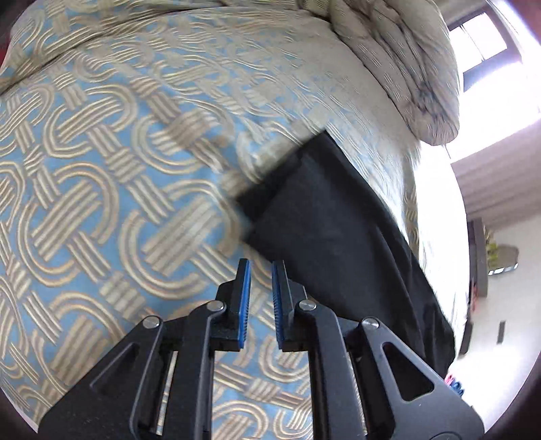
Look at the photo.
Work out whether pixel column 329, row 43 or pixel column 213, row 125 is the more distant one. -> Pixel column 329, row 43
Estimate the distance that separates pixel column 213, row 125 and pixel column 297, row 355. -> 222 millimetres
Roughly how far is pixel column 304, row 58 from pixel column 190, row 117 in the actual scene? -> 295 millimetres
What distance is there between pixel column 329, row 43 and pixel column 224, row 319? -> 662 millimetres
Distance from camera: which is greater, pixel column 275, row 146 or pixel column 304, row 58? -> Pixel column 304, row 58
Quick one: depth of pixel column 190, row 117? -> 168 millimetres
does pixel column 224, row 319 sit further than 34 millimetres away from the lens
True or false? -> True
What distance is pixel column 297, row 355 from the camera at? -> 151 millimetres
